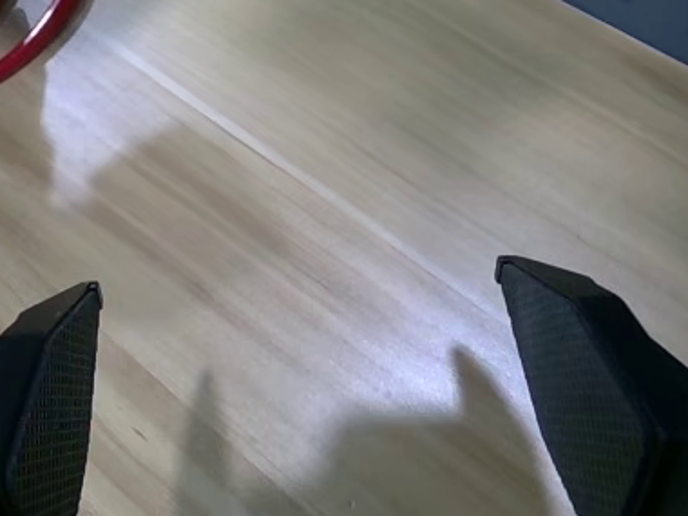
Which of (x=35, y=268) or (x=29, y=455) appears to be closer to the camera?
(x=29, y=455)

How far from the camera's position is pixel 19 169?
248 mm

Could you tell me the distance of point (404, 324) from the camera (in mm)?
223

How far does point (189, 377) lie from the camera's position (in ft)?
0.730

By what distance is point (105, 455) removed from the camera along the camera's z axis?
218mm

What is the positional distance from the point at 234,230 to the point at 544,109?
10.8 cm

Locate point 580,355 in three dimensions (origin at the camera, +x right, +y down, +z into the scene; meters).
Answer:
(0.033, 0.014, 0.104)

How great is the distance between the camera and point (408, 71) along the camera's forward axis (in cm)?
24.7

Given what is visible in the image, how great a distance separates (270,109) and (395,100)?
4.3cm

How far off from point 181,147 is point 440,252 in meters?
0.096

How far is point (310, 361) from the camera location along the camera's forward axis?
0.222 m

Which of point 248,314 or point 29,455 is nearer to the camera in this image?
point 29,455

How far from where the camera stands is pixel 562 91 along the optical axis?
240mm

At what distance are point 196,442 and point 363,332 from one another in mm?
62

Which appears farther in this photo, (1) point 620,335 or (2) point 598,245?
(2) point 598,245

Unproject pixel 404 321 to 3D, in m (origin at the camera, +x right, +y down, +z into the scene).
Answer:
(0.018, 0.019, 0.223)

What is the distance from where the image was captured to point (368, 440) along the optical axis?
21.4 cm

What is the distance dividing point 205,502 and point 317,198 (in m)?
0.102

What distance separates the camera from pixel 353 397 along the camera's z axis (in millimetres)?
218

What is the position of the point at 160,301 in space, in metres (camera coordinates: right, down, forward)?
(-0.061, 0.014, 0.230)

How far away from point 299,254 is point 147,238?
0.052m
